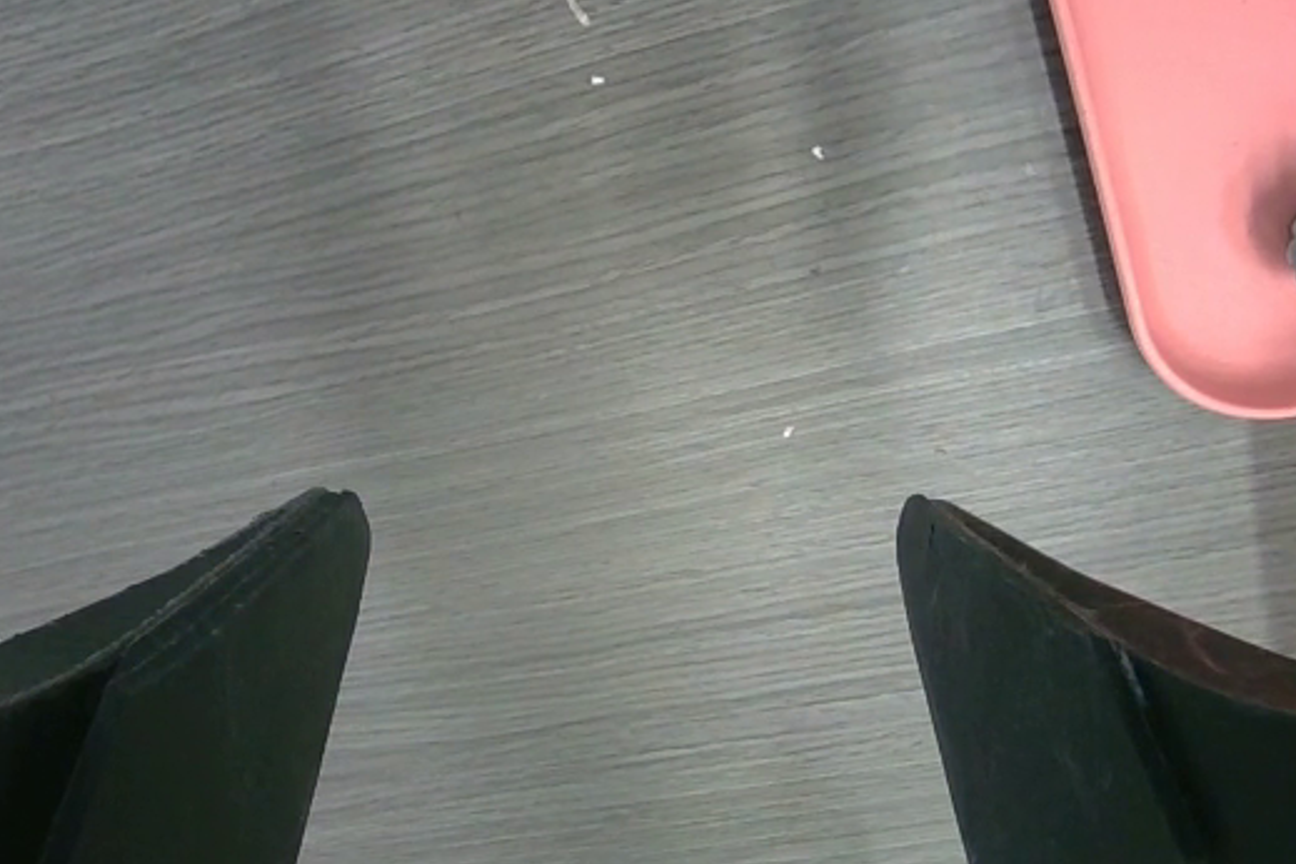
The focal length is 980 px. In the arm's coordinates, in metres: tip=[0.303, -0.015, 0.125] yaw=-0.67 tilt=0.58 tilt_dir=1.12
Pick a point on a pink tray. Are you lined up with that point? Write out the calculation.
Pink tray: pixel (1244, 51)
Where the gripper would land: (692, 334)
Error right in the image ≈ 0.121 m
Error up in the image ≈ 0.071 m
Image right, in the arm's axes = (cos(yaw), sin(yaw)) = (cos(-0.67), sin(-0.67)) = (0.784, -0.621)
Image up, in the arm's axes = (-sin(yaw), cos(yaw)) = (0.621, 0.784)
Move = error right × image right + error up × image up = 0.121 × (0.784, -0.621) + 0.071 × (0.621, 0.784) = (0.139, -0.019) m
Goal = tip + move = (0.303, -0.015) + (0.139, -0.019) = (0.442, -0.034) m
Length of the move = √(0.139² + (-0.019)²) = 0.140 m
Lined up (within 0.02 m)? 0.140 ≥ 0.02, so no
